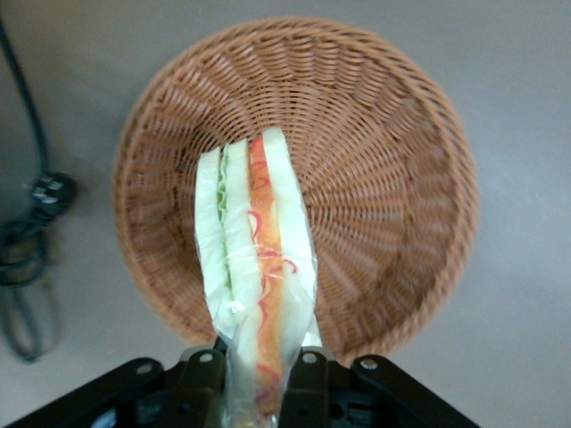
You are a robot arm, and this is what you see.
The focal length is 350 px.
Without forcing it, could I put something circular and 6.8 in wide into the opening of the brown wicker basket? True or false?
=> true
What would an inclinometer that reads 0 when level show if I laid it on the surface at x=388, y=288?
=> 57 deg
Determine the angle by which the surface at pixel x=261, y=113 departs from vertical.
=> 84 deg
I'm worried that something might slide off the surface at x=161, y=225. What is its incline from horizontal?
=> 53 deg
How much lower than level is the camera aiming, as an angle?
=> 77 deg
